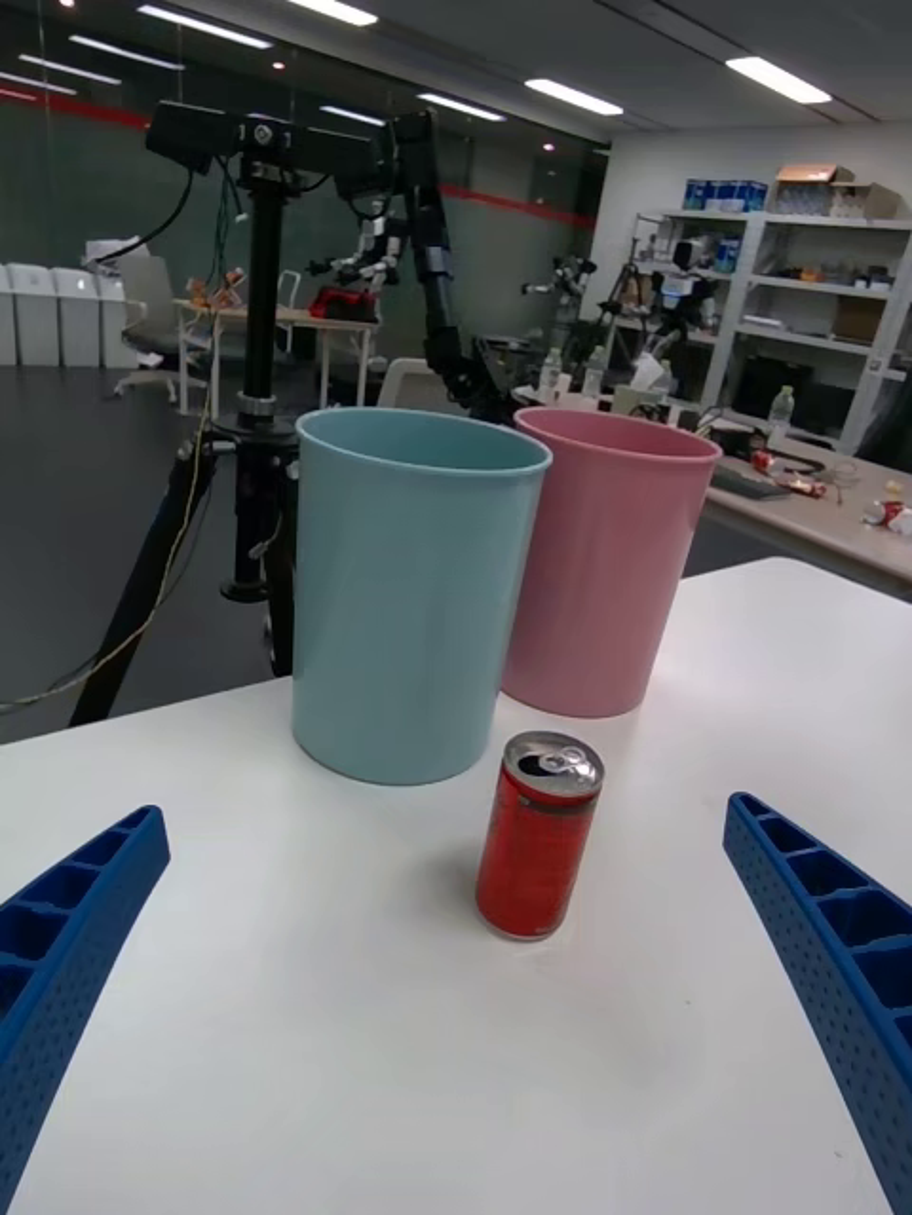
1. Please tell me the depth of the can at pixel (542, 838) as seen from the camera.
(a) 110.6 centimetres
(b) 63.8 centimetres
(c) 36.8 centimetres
c
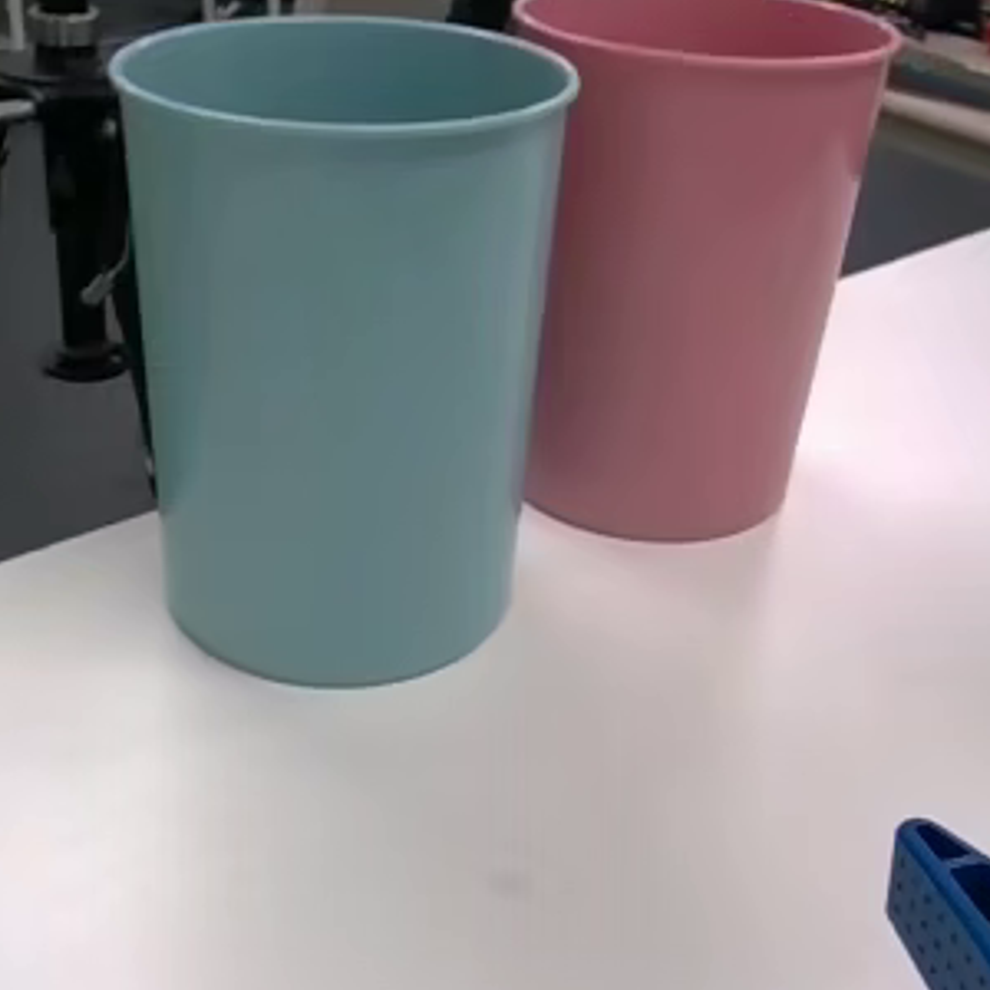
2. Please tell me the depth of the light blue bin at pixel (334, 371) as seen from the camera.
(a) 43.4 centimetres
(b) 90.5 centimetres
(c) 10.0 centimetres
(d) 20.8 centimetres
a
